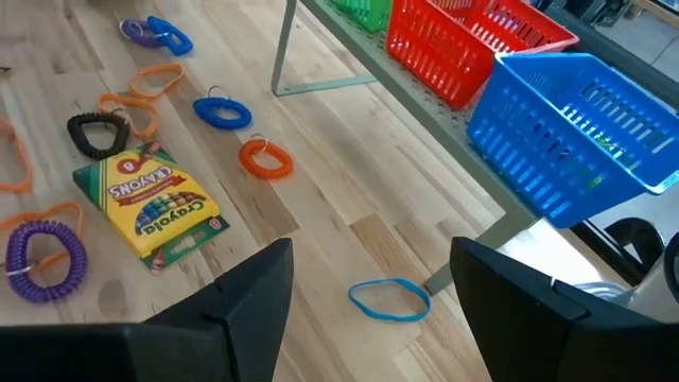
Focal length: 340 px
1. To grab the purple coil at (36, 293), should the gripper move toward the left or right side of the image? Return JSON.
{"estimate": "left"}
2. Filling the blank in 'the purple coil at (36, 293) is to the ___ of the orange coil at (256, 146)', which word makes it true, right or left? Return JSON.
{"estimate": "left"}
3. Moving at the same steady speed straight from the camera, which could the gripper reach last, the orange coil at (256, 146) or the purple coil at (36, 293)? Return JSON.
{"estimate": "the orange coil"}
